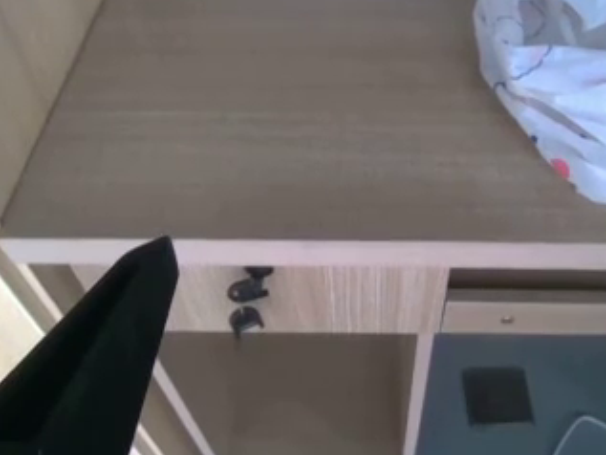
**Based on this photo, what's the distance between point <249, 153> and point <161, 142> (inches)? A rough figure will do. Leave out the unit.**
3

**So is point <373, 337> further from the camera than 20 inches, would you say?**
Yes.

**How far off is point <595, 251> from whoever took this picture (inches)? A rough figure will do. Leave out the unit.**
16

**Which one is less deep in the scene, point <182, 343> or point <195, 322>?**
point <195, 322>

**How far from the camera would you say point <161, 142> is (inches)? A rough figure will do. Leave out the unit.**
19

